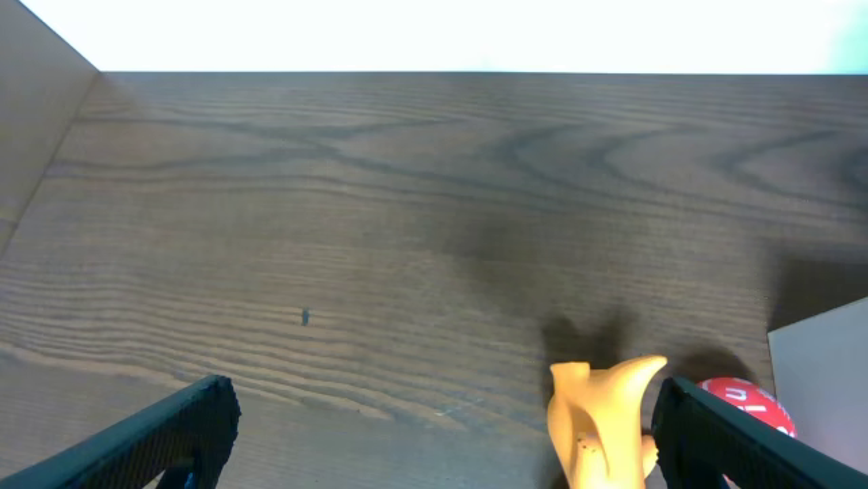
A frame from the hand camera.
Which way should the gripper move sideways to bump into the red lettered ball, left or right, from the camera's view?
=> right
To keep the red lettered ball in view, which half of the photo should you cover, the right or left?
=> left
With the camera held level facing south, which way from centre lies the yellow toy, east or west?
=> west
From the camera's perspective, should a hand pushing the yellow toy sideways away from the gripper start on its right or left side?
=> left
